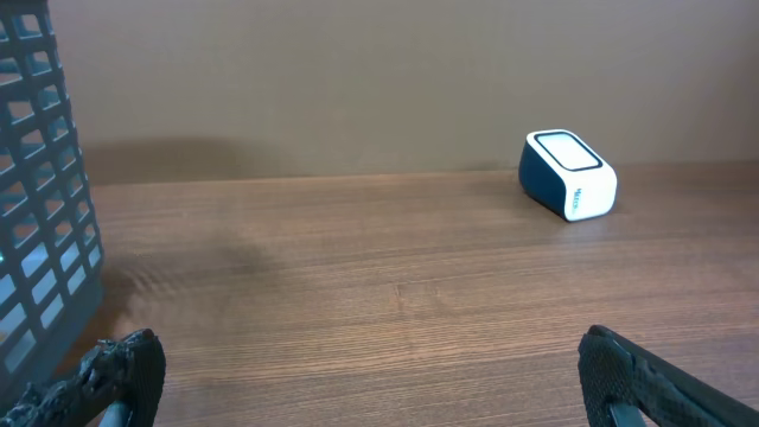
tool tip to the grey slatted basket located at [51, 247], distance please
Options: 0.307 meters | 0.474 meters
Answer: 0.307 meters
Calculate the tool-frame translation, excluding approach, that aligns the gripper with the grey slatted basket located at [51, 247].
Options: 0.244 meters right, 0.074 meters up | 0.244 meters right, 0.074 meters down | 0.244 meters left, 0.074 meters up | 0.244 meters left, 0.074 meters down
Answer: 0.244 meters left, 0.074 meters down
